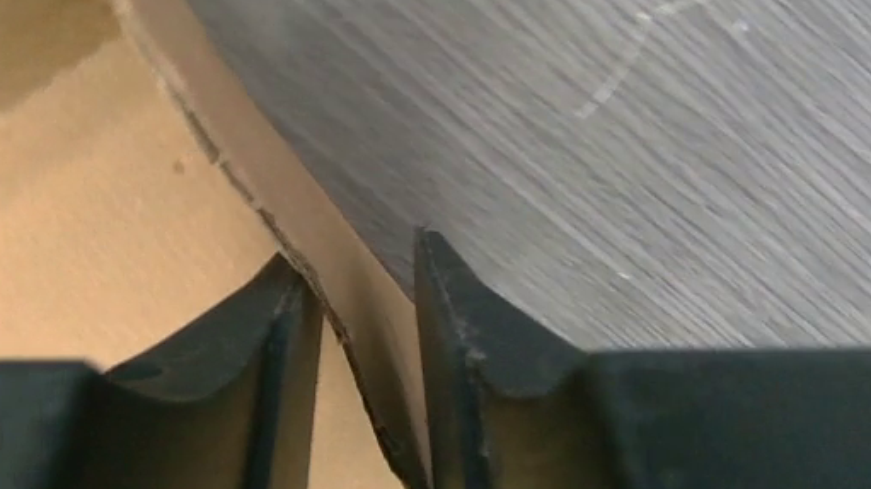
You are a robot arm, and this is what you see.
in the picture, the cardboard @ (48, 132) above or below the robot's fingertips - Above.
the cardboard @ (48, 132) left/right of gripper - Left.
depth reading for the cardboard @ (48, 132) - 6.0 in.
